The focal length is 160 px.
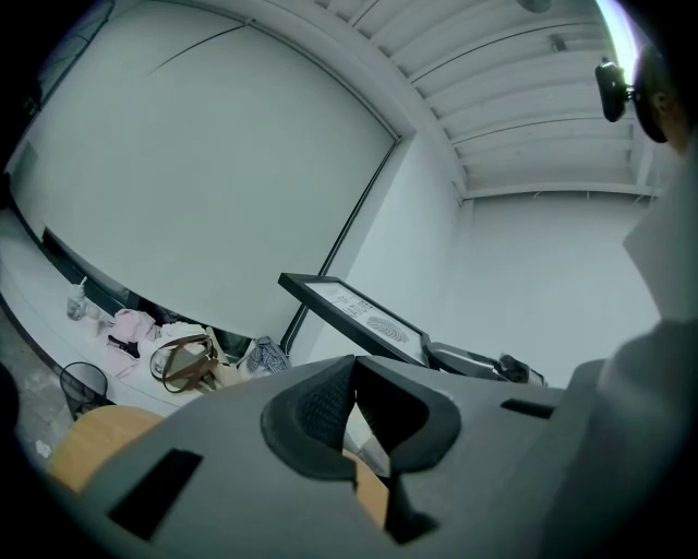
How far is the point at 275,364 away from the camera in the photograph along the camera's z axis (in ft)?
2.34

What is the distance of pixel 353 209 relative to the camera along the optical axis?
1.12 meters

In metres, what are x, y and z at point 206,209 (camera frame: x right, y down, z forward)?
(-0.764, -0.367, 0.674)

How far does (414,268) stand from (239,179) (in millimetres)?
1278

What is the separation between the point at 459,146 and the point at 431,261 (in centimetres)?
114.2

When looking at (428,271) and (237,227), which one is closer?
(237,227)

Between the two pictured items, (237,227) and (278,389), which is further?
(237,227)

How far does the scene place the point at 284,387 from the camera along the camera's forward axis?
6.3 centimetres

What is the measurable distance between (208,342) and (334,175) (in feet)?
3.97

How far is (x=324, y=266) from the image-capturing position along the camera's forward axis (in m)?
1.05

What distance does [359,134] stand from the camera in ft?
3.48

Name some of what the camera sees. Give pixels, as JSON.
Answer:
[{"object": "table", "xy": [94, 437]}]

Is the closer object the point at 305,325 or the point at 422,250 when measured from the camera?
the point at 305,325

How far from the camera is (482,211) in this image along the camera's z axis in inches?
51.43

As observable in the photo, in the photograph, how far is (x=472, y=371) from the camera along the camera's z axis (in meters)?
0.13

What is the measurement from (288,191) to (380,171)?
72.6 cm

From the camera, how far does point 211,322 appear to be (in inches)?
28.36

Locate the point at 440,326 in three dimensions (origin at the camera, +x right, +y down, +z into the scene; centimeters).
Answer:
(72.7, 39.8, 121.0)
